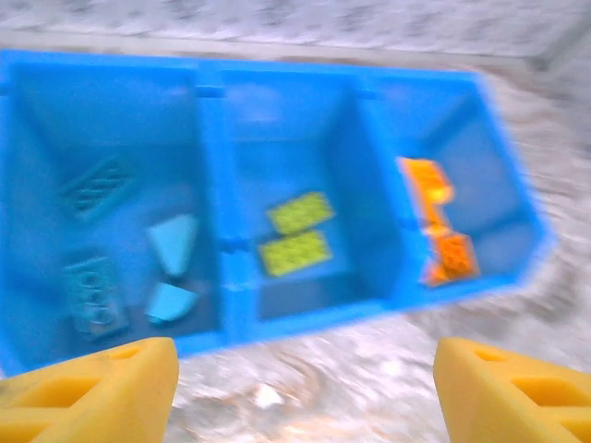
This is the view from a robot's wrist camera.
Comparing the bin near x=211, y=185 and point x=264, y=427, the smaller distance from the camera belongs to the bin near x=211, y=185.
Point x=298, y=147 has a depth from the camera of 43.4 centimeters.
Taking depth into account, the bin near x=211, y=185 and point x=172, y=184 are 12.2 centimeters apart.
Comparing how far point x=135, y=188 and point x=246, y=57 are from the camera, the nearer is point x=135, y=188.
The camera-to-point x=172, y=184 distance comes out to 37.4 centimeters.
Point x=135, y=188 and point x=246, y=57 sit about 24.0 centimeters from each other.
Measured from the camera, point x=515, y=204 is 36.6 centimeters away.
